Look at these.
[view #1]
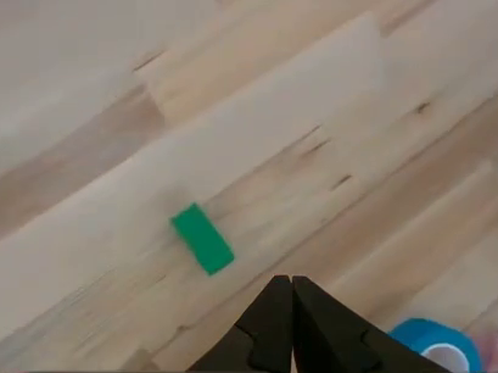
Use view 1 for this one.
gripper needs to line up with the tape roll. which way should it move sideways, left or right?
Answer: right
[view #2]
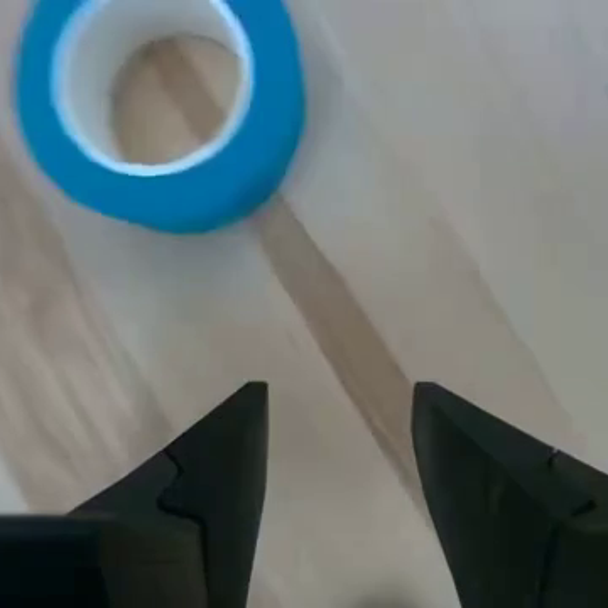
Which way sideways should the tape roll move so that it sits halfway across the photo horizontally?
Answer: right
